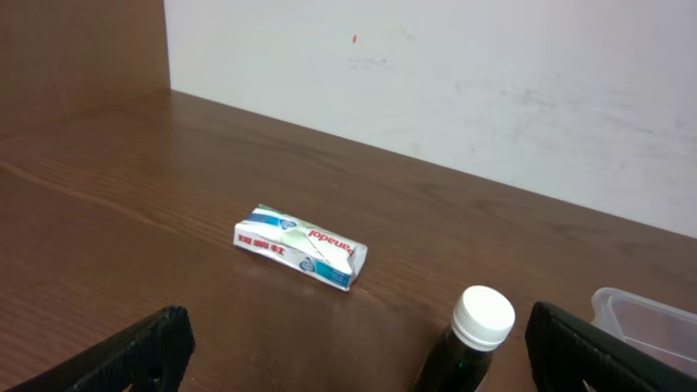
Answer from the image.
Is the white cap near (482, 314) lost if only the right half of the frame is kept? no
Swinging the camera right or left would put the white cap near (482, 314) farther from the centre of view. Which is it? left
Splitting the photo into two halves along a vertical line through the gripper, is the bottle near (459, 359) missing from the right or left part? left
